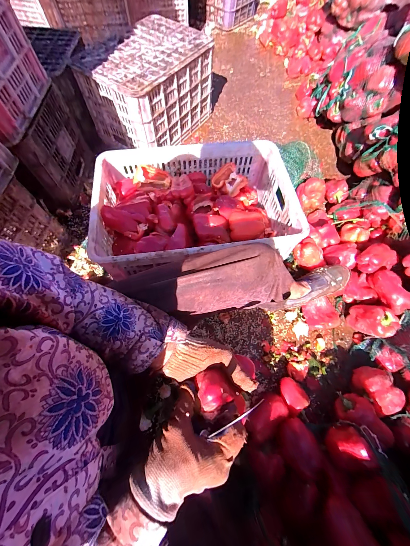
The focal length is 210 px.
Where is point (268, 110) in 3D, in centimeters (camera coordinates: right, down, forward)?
(35.7, -90.7, 119.2)

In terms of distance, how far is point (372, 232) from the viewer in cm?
81.8

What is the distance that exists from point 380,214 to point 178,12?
1648mm

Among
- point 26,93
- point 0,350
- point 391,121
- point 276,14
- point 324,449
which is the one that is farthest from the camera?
point 276,14

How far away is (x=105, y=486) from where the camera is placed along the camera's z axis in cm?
25.8

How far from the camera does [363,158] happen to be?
0.791m

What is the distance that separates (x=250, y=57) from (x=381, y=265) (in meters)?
1.620

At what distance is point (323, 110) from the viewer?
101.1 centimetres

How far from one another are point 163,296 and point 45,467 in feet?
0.692

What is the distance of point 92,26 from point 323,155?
1395mm

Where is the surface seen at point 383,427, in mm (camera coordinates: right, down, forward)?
(455, 393, 543)

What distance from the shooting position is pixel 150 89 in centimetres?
74.1

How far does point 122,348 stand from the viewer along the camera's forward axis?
276 mm

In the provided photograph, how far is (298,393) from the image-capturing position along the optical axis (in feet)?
1.920

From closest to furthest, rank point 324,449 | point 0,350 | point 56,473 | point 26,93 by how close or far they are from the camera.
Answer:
point 0,350
point 56,473
point 324,449
point 26,93

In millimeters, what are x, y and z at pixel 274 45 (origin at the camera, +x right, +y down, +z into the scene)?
(474, -1550, 1454)

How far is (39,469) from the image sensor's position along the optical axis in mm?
143

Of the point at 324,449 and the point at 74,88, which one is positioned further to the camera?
the point at 74,88

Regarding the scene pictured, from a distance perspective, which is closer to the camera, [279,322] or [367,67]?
[279,322]

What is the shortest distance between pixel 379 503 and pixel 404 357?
12.94 inches

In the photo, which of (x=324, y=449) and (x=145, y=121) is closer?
(x=324, y=449)

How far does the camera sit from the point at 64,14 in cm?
104.7

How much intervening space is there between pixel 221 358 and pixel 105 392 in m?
0.154
